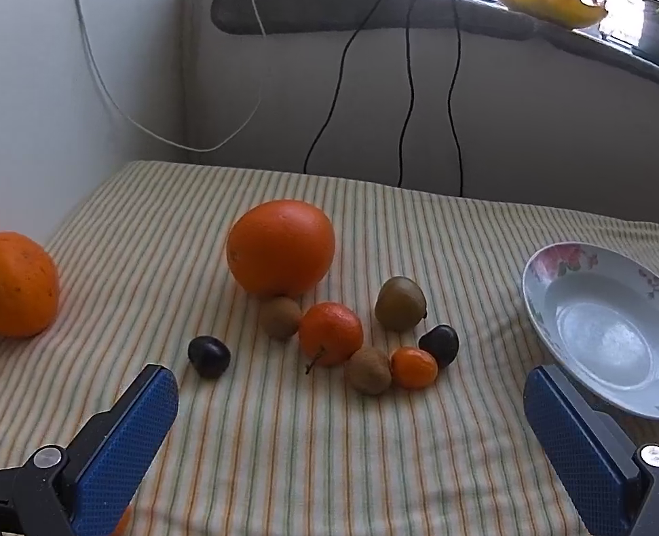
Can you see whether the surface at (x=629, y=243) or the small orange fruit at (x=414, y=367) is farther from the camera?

The surface at (x=629, y=243)

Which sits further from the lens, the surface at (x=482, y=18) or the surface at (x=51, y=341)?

The surface at (x=482, y=18)

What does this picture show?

A gripper's two blue-padded fingers reach over a striped cloth with orange, brown and dark fruits and a floral plate on it.

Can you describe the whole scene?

Several round fruits in orange, brown and near-black are scattered on a striped cloth, with a white floral-patterned plate to the right. Two gripper fingers with blue pads come in from the lower corners. Behind the cloth is a plain wall with a few hanging cables, and something yellow sits on a ledge at the top right.

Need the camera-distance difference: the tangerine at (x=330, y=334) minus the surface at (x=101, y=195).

-12.6 cm

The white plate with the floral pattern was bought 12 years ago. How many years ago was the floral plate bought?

12 years ago

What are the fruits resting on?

A striped cloth

